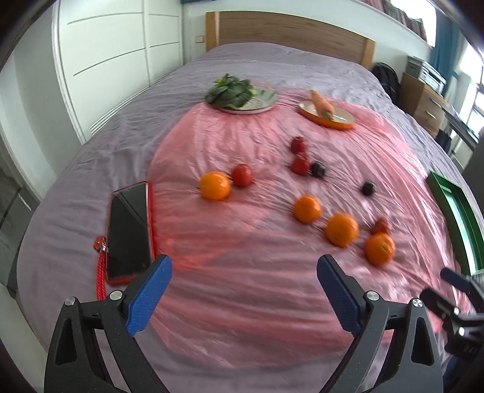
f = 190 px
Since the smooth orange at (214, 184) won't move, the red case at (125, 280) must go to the right in the image to meet it.
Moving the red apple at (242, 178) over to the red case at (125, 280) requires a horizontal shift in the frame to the left.
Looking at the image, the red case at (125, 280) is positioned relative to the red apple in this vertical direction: down.
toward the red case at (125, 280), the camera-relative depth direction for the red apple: closer
